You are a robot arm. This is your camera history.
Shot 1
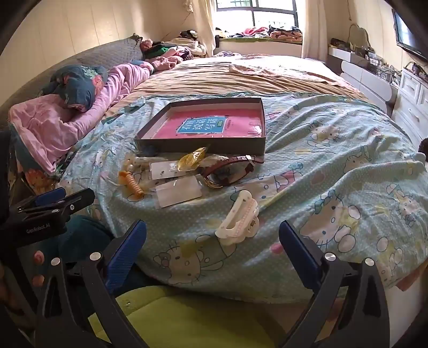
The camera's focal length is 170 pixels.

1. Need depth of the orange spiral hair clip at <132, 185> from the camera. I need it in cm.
around 28.8 cm
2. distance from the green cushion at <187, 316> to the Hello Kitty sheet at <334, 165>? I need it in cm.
around 35.5 cm
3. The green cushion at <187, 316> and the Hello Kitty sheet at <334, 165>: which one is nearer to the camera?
the green cushion
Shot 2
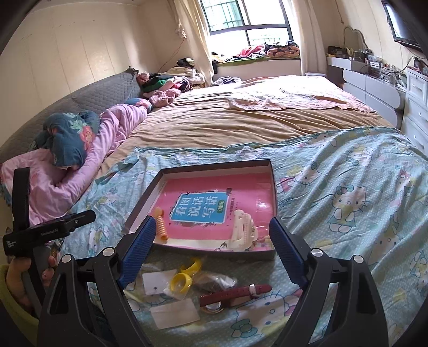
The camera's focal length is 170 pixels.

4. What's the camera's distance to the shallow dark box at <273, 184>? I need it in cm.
around 31.4 cm
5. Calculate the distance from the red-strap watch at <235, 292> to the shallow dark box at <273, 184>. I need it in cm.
around 21.8 cm
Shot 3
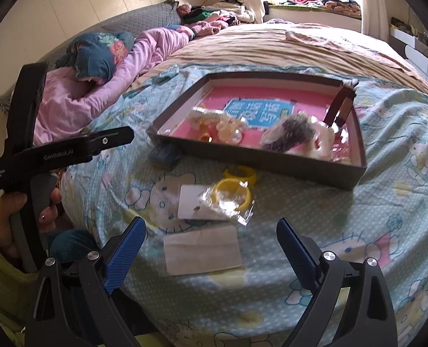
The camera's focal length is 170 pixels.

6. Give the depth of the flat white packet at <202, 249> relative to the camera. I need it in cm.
around 14.6 cm
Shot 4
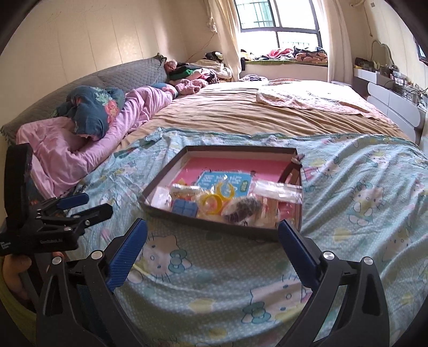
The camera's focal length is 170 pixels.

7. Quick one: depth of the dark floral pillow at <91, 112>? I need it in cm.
around 49.3 cm
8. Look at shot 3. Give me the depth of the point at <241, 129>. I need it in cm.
around 23.5 cm
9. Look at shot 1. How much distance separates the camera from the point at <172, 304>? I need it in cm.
around 19.0 cm
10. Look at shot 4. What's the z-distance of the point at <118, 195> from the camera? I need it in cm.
around 39.9 cm
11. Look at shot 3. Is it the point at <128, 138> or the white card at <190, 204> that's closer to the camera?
the point at <128, 138>
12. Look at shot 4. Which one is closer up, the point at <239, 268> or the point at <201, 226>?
the point at <239, 268>
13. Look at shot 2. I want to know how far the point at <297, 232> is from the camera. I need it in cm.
around 24.4 cm
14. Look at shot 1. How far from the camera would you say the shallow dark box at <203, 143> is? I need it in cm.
around 32.1 cm
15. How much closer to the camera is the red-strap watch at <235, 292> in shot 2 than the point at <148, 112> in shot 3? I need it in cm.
23.5 cm
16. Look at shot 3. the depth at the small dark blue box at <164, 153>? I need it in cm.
around 23.4 cm
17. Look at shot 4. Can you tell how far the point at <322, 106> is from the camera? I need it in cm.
around 62.1 cm
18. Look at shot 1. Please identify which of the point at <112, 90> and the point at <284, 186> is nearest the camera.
the point at <284, 186>
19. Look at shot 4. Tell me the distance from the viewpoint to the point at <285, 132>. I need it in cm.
around 49.7 cm
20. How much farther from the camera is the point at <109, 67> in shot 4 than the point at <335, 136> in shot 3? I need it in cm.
111.0 cm
